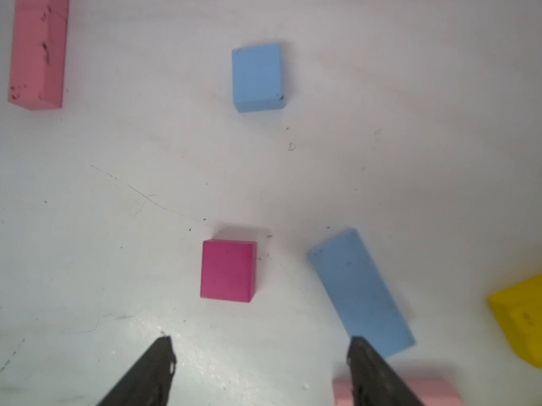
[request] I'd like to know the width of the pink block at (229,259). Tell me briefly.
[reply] Probably around 29mm.
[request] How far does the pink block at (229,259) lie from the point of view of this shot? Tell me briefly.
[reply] I'd estimate 143mm.
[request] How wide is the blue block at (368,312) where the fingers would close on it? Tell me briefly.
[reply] About 28mm, judging by the image.
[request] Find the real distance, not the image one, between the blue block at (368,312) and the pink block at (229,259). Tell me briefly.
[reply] 76mm
